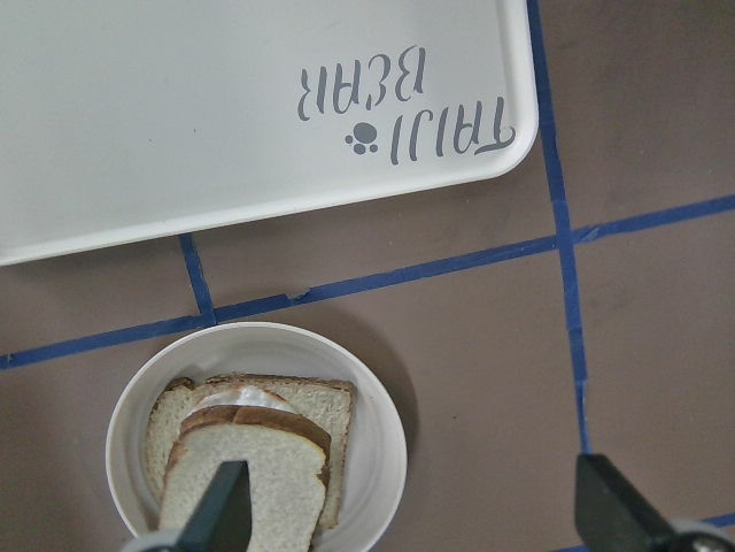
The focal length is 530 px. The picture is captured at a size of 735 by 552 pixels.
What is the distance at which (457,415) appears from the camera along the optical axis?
38.0 cm

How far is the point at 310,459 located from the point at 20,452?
0.220 metres

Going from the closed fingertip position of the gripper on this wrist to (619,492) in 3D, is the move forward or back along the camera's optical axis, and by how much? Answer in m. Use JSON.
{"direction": "back", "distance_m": 0.037}

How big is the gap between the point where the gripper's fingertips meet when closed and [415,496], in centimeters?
25.7

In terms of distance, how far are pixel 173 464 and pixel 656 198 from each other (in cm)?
35.4

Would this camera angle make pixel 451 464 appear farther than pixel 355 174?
Yes

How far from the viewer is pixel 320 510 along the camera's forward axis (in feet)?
1.131

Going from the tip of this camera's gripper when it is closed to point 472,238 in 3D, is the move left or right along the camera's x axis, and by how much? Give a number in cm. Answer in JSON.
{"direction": "right", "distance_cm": 5.5}

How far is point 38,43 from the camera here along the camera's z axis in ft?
1.051

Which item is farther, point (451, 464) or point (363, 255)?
point (451, 464)

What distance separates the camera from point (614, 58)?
0.335 m

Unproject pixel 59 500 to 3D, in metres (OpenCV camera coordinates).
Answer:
(-0.230, 0.167, 0.385)

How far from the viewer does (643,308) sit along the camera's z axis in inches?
14.52

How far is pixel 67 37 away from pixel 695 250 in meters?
0.427

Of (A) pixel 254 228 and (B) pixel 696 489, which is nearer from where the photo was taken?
(A) pixel 254 228

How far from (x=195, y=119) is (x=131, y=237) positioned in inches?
3.37

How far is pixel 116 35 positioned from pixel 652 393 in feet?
1.409

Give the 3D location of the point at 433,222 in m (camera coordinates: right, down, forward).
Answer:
(0.039, -0.033, 0.352)

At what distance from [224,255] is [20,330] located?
5.89 inches

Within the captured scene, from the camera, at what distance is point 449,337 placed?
369mm

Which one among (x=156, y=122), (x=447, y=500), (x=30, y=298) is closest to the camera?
(x=156, y=122)

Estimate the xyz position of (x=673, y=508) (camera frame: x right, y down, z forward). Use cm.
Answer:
(22.7, 17.9, 40.0)

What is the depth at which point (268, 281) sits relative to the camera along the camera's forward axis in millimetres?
357

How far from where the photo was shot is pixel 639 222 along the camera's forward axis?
14.05 inches

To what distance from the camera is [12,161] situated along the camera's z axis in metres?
0.334

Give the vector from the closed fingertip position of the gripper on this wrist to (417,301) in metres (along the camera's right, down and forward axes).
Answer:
(0.019, -0.040, 0.203)

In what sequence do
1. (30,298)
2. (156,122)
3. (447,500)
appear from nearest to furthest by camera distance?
1. (156,122)
2. (30,298)
3. (447,500)
